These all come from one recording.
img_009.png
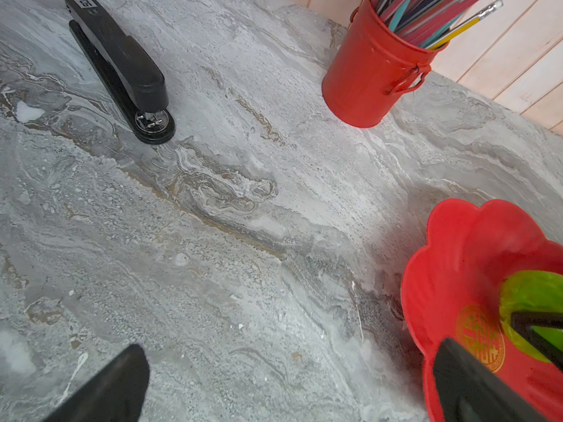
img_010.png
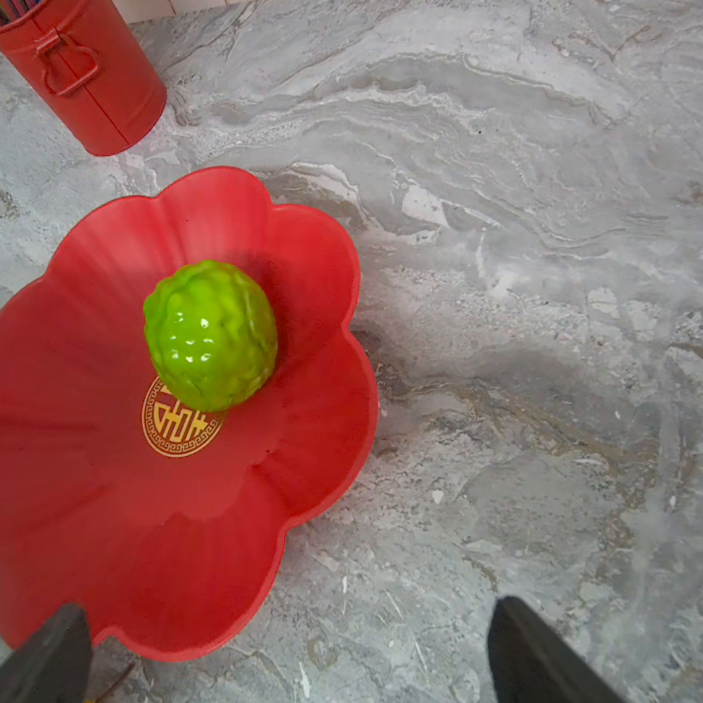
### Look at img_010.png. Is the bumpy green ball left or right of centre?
left

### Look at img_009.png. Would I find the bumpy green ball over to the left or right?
right

